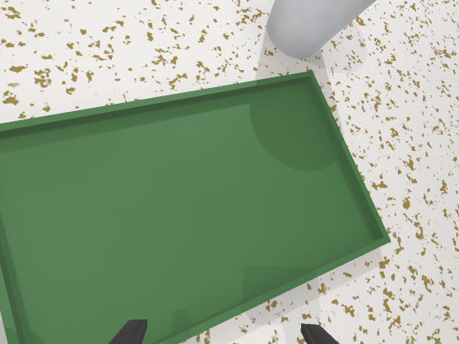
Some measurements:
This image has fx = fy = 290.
The horizontal offset in the image from the tool tip to the tray @ [160, 216] is 4.0 cm to the left.
The lateral move that lines the hand up with the surface at [354, 127] is 13.5 cm to the right.
The move that takes the tool tip to the surface at [126, 153], in its own frame, is 6.6 cm to the left, 7.4 cm up and 9.4 cm forward.
The side-to-side move that centers the gripper on the surface at [414, 289] is 17.2 cm to the right.
Depth-wise, along the approach, the tray @ [160, 216] lies in front of the fingers by 8.1 cm.
The gripper's remaining advance to be level with the surface at [354, 127] is 17.0 cm.
In the gripper's forward direction, the gap from the tips to the surface at [414, 289] measures 11.6 cm.
